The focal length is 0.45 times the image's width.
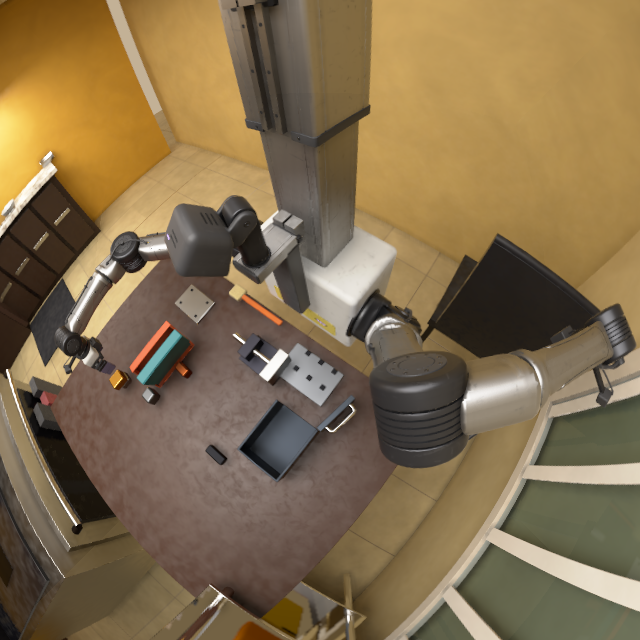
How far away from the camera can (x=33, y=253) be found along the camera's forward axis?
5.688 feet

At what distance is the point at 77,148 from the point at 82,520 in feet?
10.101

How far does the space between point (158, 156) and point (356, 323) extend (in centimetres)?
345.7

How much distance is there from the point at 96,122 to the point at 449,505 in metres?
4.119

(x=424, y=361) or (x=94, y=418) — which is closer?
(x=424, y=361)

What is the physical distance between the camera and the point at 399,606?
0.758 metres

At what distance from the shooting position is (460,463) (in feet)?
4.546

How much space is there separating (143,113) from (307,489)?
3.585 metres

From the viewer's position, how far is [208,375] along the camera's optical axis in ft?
2.939

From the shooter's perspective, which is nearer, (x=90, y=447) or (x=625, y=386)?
(x=625, y=386)

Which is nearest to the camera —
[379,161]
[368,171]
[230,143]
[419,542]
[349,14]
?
[349,14]

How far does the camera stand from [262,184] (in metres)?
2.350

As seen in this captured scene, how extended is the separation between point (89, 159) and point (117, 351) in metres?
2.561

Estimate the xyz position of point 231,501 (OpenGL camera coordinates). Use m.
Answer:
(-0.268, -0.550, -0.730)

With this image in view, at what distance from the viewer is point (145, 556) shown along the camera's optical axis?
0.981m

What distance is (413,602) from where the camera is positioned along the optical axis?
718 mm

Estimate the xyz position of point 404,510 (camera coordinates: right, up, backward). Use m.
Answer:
(0.465, -1.049, -1.309)

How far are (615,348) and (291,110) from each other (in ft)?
1.702

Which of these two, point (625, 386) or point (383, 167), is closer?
point (625, 386)

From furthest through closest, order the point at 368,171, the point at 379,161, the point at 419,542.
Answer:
the point at 368,171 → the point at 379,161 → the point at 419,542

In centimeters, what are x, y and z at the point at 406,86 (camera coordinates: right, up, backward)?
(43.7, 118.1, -108.3)

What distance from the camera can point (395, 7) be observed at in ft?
2.344

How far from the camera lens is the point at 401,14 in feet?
2.415
